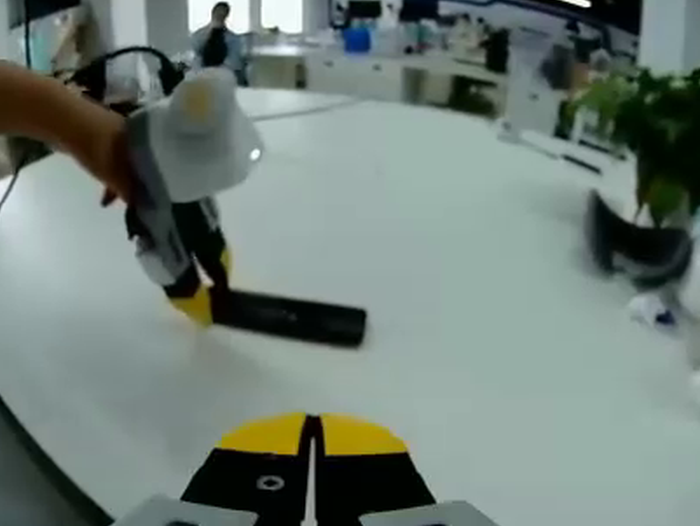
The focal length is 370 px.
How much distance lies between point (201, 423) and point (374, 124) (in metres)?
0.787

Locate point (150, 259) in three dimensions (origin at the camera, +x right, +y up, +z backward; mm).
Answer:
(-135, 1, -227)

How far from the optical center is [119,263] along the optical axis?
361 mm

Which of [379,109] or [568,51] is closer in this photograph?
[379,109]

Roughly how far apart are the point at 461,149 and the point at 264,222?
1.661 ft

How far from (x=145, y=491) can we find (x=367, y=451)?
186mm

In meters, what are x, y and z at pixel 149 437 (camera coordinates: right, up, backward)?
(-0.135, -0.126, -0.210)

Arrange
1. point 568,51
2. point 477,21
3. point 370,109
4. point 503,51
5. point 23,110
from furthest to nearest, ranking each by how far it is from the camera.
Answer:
point 477,21, point 503,51, point 568,51, point 370,109, point 23,110

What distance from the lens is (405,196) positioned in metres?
0.540

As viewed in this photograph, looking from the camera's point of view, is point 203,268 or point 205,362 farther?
point 203,268

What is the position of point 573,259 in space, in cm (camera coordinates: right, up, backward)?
(30.0, -0.1, -43.0)

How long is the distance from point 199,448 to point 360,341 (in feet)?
0.496

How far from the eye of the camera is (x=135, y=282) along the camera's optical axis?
0.339 meters

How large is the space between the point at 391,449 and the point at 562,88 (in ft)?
10.942

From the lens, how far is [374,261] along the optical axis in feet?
1.321

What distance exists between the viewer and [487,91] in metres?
4.103

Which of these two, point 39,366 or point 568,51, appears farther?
point 568,51

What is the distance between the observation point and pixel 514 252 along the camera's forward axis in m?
0.433

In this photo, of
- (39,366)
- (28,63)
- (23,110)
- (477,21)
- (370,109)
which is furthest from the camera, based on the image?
(477,21)

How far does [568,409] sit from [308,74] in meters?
3.078

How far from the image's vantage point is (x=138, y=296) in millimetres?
323

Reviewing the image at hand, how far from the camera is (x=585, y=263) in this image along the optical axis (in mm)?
423

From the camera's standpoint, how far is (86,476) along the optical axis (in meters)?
0.172
